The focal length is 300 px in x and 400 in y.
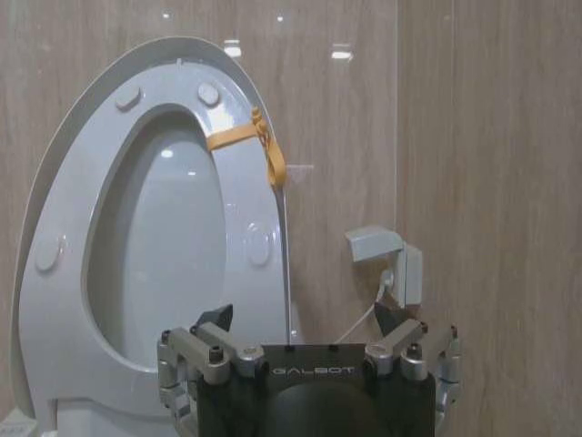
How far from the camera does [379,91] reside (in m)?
0.727

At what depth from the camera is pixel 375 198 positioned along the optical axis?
714 millimetres

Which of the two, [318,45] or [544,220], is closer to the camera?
[544,220]

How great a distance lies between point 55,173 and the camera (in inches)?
18.77

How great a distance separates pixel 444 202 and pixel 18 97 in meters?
1.007

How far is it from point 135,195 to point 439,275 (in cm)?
55.7

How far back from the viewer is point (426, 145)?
2.034 feet

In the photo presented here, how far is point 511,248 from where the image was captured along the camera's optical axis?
1.262 feet

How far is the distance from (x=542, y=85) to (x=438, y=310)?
1.069 feet

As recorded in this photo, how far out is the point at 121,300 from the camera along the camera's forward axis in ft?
1.526

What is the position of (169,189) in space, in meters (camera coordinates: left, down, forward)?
(0.208, -0.040, 0.490)

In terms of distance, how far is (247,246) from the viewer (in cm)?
41.0

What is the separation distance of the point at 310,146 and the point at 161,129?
1.143 ft

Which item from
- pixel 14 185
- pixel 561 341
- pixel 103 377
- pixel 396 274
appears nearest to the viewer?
pixel 561 341

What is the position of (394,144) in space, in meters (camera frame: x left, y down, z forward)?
(-0.246, -0.142, 0.721)

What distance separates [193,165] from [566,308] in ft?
1.682

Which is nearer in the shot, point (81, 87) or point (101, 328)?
point (101, 328)

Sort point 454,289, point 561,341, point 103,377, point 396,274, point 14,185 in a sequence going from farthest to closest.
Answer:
point 14,185 > point 396,274 > point 454,289 > point 103,377 > point 561,341

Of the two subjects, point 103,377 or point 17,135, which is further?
point 17,135

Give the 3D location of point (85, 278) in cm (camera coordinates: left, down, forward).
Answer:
(29.9, 6.1, 41.9)

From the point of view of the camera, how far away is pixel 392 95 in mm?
727

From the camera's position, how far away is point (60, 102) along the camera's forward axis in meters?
0.732

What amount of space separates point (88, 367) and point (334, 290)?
48.9 cm
